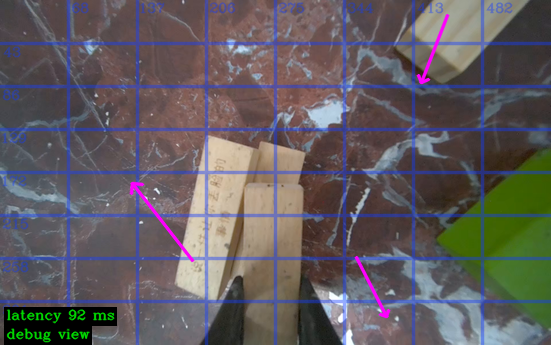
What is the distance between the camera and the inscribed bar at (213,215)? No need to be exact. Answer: 10 cm
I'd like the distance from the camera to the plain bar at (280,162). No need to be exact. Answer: 10 cm
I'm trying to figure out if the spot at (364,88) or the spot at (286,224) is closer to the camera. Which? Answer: the spot at (286,224)
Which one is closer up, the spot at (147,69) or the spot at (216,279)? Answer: the spot at (216,279)
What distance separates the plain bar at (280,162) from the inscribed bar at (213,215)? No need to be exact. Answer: 4 cm
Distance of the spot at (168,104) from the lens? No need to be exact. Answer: 13 cm
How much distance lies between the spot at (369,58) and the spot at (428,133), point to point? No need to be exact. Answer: 5 cm
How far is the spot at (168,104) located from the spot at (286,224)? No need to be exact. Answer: 11 cm
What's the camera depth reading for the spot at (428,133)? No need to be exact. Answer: 10 cm
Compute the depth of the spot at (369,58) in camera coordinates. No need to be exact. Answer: 10 cm
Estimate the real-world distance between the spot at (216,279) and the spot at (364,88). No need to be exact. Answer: 12 cm
